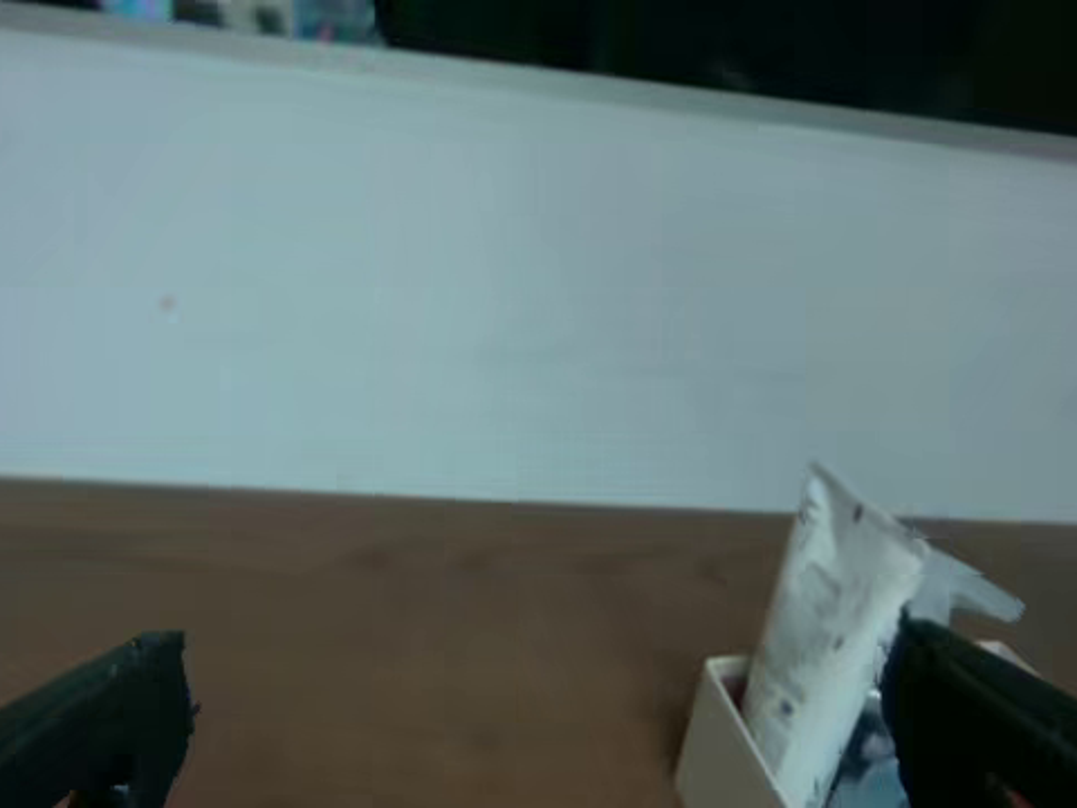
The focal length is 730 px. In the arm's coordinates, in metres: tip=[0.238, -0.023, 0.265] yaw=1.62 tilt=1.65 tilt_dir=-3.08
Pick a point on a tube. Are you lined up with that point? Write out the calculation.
Tube: at (831, 629)
Spot straight below the gripper: below the image
Offset right in the image ≈ 0.150 m
Offset up in the image ≈ 0.180 m
Image right, in the arm's axes = (cos(yaw), sin(yaw)) = (cos(1.62), sin(1.62)) = (-0.049, 0.999)
Image up, in the arm's axes = (-sin(yaw), cos(yaw)) = (-0.999, -0.049)
Move = offset right × image right + offset up × image up = 0.150 × (-0.049, 0.999) + 0.180 × (-0.999, -0.049) = (-0.187, 0.141) m
Goal = tip + move = (0.238, -0.023) + (-0.187, 0.141) = (0.051, 0.118) m
Length of the move = √((-0.187)² + 0.141²) = 0.234 m
Lined up (within 0.02 m)? 0.234 ≥ 0.02, so no
